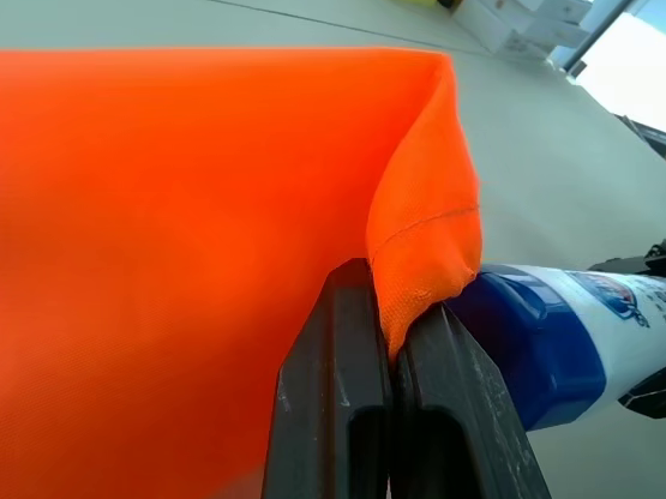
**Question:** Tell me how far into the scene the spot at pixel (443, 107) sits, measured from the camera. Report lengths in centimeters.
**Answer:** 9.4 cm from the camera.

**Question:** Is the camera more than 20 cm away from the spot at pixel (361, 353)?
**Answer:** Nope.

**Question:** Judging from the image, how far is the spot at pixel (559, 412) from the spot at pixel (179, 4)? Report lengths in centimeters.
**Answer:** Around 29.0 cm, point to point.

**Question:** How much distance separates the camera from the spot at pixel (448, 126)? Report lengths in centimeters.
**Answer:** Around 8.9 cm.

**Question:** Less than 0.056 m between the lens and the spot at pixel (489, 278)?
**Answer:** Nope.

